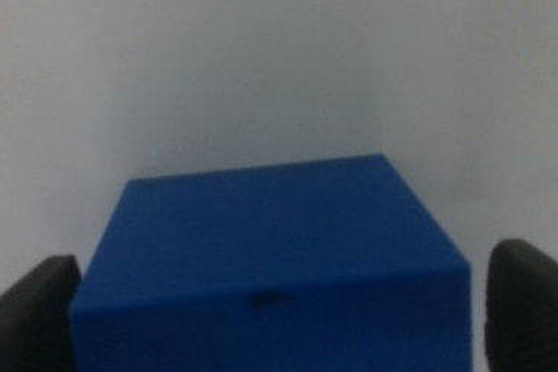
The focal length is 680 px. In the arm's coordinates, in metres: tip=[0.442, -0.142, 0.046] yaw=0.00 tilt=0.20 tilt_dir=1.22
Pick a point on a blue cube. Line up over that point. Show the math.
Blue cube: at (272, 270)
Where the gripper would land: (300, 294)
Gap right in the image ~ -0.006 m
Gap up in the image ~ 0.013 m
Image right, in the arm's axes = (cos(yaw), sin(yaw)) = (cos(0.00), sin(0.00)) = (1.000, 0.000)
Image up, in the arm's axes = (-sin(yaw), cos(yaw)) = (0.000, 1.000)
Move = gap right * image right + gap up * image up = -0.006 * (1.000, 0.000) + 0.013 * (0.000, 1.000) = (-0.006, 0.013) m
New position = tip + move = (0.442, -0.142) + (-0.006, 0.013) = (0.436, -0.129) m
Distance to move = sqrt((-0.006)**2 + 0.013**2) = 0.014 m
Lined up to begin with (within 0.02 m)? 0.014 < 0.02, so yes
